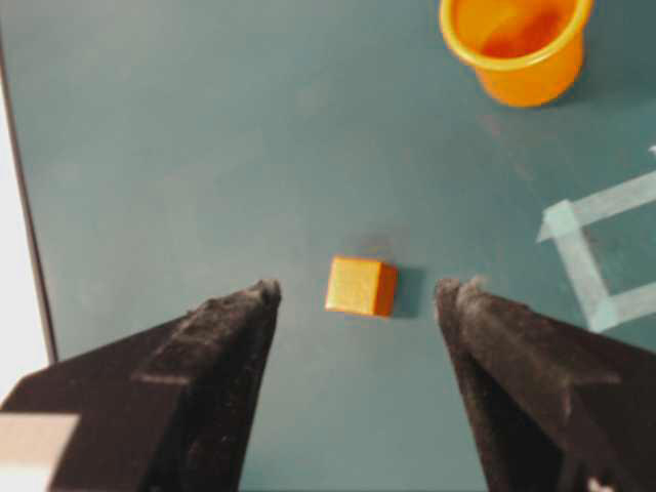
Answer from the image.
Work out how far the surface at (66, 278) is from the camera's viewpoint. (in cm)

It's 41.1 centimeters away.

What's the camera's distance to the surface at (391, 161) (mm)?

It's roughly 329 millimeters from the lens.

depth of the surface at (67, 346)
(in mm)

Looks like 405 millimeters.

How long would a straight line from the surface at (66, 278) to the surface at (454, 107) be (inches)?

About 10.0 inches, straight-line.

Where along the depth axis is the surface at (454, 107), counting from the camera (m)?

Somewhere near 0.318 meters.

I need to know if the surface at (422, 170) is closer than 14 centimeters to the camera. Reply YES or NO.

NO

